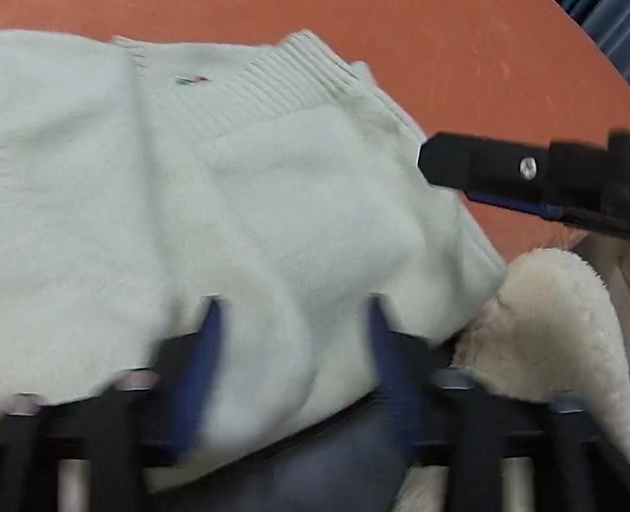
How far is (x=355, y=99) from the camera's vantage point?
274 millimetres

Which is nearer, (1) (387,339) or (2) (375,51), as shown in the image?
(1) (387,339)

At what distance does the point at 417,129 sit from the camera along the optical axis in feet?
0.884

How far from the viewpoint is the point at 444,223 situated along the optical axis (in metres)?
0.241

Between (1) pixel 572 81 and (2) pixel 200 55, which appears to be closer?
(2) pixel 200 55

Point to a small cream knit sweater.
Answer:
(140, 181)

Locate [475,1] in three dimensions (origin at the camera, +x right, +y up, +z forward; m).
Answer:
(0.265, 0.392, 0.501)

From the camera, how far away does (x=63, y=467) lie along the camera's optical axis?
6.8 centimetres

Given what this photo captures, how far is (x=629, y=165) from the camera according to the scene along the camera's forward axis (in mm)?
80

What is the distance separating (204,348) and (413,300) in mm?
154

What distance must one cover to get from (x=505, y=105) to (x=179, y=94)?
0.343 meters

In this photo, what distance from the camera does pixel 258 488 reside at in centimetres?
19.4

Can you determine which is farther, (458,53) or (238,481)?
(458,53)

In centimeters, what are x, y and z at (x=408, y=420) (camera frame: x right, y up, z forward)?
(2.0, -3.5, 7.8)

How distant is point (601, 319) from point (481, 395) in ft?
0.707

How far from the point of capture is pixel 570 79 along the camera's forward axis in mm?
494

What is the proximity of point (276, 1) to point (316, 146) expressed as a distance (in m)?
0.212

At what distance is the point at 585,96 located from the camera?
0.488 metres
